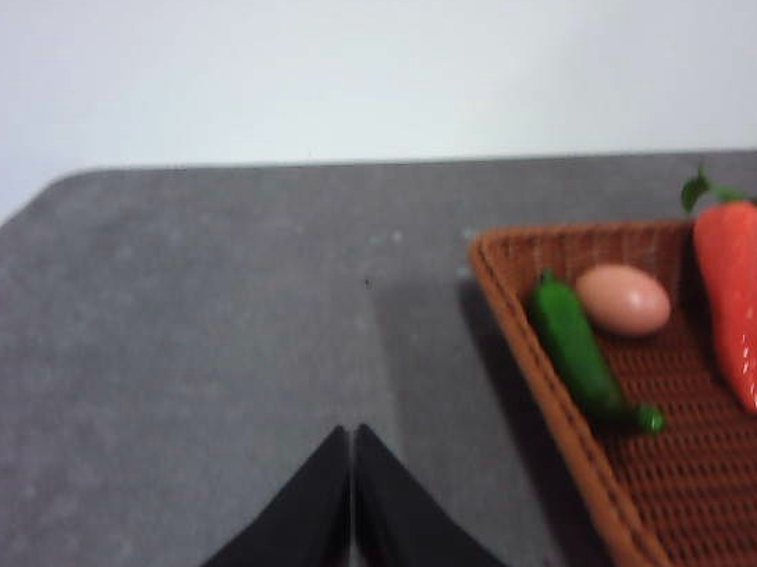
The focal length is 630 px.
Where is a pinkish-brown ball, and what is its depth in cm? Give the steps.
Location: (625, 300)
Opposite edges: (607, 264), (642, 335)
Apparent span = √((642 - 607)² + (335 - 264)²) = 79 px
True span ≈ 4.9 cm
Depth = focal length · true span / apparent span = 630 · 4.9 / 79 = 39.1 cm
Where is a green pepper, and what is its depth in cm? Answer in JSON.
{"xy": [578, 348], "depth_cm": 35.7}
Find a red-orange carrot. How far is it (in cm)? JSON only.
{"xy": [734, 298], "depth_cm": 36.8}
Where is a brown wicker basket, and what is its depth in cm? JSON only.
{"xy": [551, 414], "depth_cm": 27.6}
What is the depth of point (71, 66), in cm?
68.8
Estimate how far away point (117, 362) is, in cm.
42.3
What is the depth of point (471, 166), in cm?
72.8
